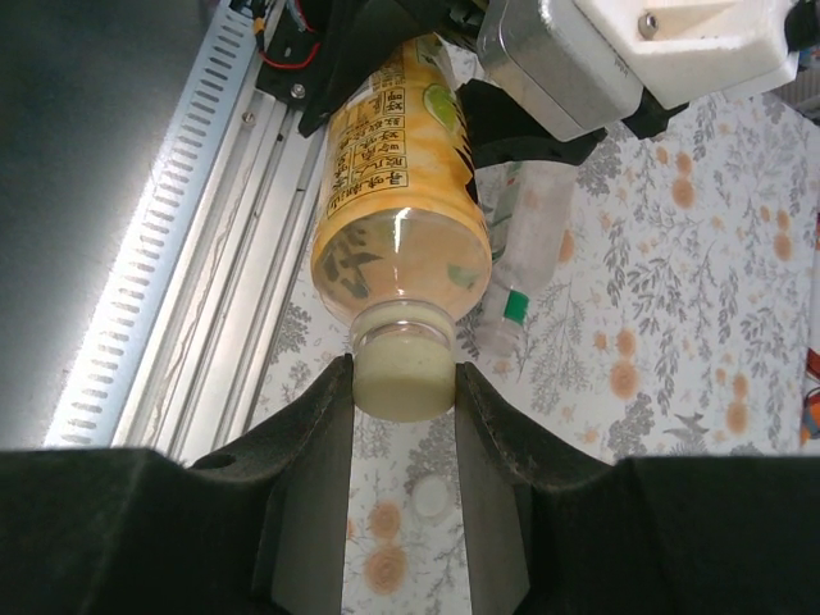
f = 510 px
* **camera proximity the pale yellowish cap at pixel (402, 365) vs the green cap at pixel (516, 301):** pale yellowish cap
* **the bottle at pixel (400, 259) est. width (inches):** 2.2
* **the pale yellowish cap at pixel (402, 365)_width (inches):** 1.1
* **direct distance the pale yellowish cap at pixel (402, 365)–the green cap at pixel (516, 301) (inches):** 13.2
